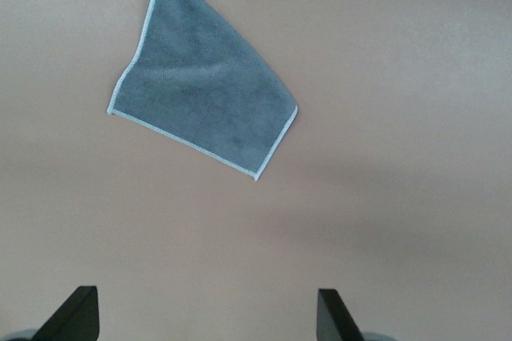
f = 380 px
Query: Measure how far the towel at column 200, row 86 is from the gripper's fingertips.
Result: Estimated at 404 mm.
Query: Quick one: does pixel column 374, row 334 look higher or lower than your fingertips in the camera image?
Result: Pixel column 374, row 334 is lower in the camera image.
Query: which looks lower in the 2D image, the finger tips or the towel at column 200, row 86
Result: In the 2D image, the finger tips appear lower than the towel at column 200, row 86.
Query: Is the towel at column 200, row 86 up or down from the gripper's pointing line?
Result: Move the gripper up.
